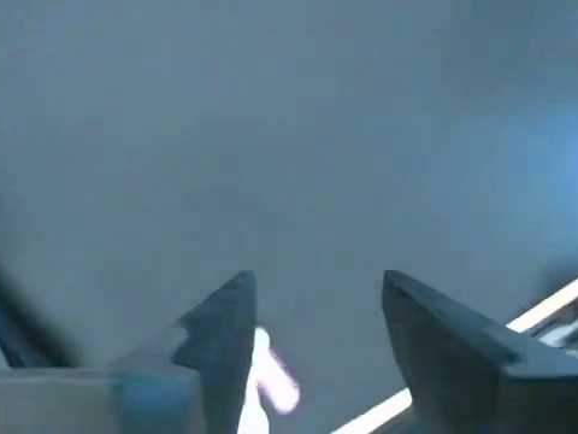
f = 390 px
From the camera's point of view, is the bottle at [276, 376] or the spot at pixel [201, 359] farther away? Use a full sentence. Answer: Of the pair the spot at pixel [201, 359] and the bottle at [276, 376], the one farther out is the bottle at [276, 376].
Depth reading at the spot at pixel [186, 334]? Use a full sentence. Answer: Along the camera's viewing axis, the spot at pixel [186, 334] is 0.067m out.
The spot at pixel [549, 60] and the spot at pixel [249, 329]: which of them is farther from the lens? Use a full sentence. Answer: Seen from the camera, of the spot at pixel [549, 60] and the spot at pixel [249, 329] the further one is the spot at pixel [549, 60].
